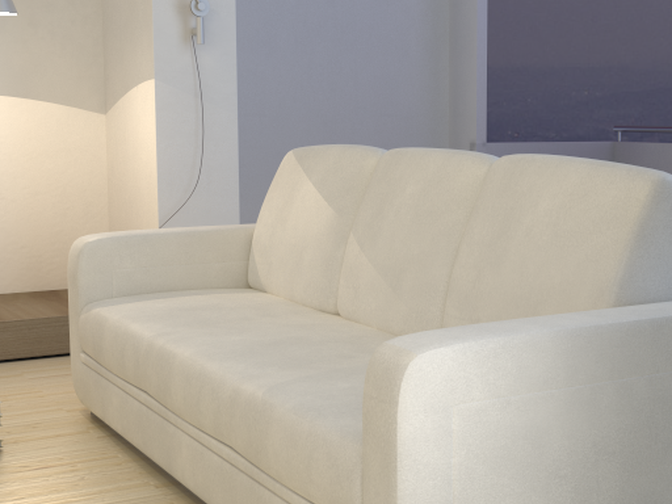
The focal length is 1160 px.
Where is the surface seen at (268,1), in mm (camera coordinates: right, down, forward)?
(-392, -1474, 6956)

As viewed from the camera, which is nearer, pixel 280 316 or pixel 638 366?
pixel 638 366

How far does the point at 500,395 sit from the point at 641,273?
501 millimetres

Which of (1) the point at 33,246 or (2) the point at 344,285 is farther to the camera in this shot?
(1) the point at 33,246

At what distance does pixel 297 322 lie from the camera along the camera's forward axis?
3216mm

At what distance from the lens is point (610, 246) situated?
2.35 meters

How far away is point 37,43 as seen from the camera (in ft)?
17.2

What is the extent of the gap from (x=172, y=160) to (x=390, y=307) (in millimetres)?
2008

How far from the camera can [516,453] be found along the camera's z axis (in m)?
2.04

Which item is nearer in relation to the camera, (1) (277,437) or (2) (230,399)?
(1) (277,437)

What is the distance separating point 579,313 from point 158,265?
1.94m

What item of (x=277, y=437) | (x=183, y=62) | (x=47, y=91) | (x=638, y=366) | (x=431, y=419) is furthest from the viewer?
(x=47, y=91)

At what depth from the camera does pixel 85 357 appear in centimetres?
370

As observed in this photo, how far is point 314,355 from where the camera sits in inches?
110

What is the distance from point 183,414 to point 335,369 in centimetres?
47

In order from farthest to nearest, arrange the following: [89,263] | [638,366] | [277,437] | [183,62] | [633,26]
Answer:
[633,26]
[183,62]
[89,263]
[277,437]
[638,366]

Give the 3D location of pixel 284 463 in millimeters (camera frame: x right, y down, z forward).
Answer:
(-101, 420, 2323)

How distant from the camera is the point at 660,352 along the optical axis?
7.15 feet

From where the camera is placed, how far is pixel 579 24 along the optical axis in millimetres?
10308

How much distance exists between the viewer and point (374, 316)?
123 inches

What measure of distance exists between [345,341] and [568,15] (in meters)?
8.05

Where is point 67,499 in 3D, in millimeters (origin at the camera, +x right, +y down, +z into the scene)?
(-661, 614, 2964)

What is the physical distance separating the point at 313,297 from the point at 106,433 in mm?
742
